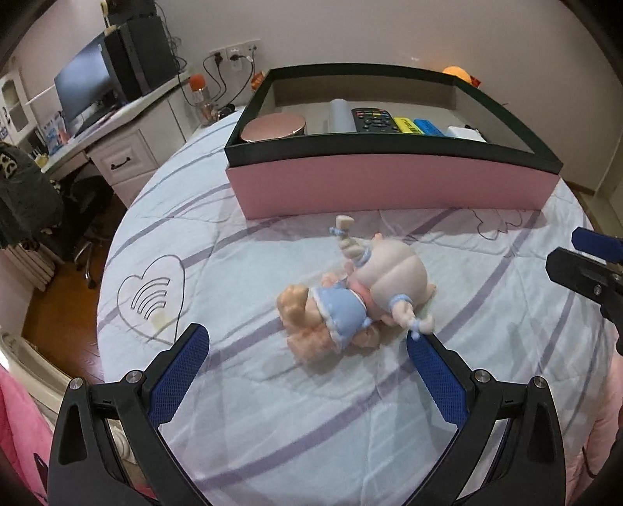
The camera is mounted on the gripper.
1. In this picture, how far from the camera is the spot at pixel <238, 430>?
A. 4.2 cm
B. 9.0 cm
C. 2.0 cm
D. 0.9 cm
B
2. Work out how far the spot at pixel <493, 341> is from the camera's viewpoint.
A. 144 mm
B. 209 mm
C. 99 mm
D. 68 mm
C
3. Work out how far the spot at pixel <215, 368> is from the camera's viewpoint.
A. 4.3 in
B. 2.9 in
A
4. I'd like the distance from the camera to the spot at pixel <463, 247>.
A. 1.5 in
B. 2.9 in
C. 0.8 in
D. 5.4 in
D
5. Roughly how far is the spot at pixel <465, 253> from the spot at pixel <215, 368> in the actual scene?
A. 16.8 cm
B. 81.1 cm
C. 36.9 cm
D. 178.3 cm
A
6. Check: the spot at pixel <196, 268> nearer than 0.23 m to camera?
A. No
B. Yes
B
